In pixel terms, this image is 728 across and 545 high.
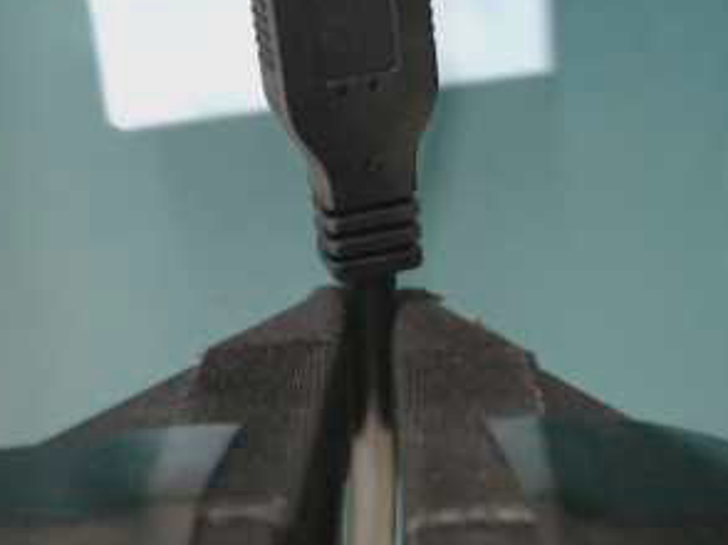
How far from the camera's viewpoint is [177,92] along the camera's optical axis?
229 mm

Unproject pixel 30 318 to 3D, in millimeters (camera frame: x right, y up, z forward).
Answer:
(-51, -7, 247)

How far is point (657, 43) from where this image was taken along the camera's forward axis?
249 millimetres

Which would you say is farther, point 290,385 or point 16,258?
point 16,258

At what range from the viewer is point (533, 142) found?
251 millimetres

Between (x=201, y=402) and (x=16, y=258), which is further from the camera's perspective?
(x=16, y=258)

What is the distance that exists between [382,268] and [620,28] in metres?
0.101

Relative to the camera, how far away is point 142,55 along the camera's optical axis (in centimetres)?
22.5

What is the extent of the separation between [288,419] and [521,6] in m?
0.141

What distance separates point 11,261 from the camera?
0.243 meters

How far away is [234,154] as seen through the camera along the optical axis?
0.794ft

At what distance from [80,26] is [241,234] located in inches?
1.61

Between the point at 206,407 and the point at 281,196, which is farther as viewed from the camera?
the point at 281,196

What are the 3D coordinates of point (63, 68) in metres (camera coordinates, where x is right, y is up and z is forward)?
(-0.043, 0.029, 0.231)

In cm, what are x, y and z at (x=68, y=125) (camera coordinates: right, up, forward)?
(-4.3, 2.1, 23.5)

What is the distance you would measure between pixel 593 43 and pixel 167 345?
8.1 cm

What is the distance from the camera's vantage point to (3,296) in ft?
0.803

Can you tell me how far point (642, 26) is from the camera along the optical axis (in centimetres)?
24.8

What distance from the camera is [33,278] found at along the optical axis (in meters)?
0.245

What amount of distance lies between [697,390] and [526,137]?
0.194 ft

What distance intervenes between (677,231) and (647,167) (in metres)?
0.013
